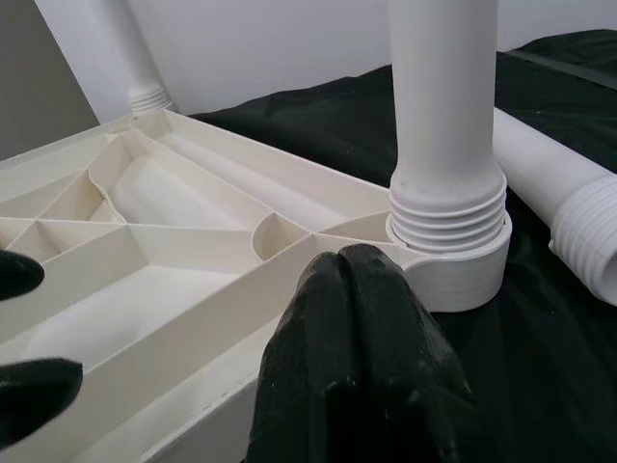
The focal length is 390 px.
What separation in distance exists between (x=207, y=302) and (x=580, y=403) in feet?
0.47

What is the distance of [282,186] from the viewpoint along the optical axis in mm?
284

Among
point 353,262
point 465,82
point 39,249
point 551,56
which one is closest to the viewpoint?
point 353,262

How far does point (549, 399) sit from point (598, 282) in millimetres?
51

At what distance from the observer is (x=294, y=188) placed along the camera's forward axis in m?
0.27

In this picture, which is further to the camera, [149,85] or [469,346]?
[149,85]

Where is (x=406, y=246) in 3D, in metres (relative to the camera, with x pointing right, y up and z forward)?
(0.041, -0.009, 0.164)

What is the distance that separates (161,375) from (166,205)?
188mm

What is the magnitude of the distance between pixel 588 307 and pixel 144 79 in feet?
1.70

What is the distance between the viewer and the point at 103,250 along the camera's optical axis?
0.24 metres

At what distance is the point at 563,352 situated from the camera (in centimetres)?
15.1

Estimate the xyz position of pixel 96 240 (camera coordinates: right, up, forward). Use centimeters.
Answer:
(-12.9, -0.9, 23.6)

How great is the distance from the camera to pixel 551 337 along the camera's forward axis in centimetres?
15.8

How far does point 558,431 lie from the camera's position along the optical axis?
0.425 ft

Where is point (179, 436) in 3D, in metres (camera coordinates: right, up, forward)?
(-0.034, -0.055, 0.101)

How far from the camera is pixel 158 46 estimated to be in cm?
48.2

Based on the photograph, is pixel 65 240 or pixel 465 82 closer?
pixel 465 82

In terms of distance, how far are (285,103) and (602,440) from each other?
1.475ft

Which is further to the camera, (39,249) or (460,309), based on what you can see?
(39,249)

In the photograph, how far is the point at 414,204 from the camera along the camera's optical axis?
15.5 centimetres

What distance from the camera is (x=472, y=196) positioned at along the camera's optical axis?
5.80 inches

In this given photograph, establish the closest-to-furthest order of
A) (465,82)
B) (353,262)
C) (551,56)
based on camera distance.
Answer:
(353,262)
(465,82)
(551,56)
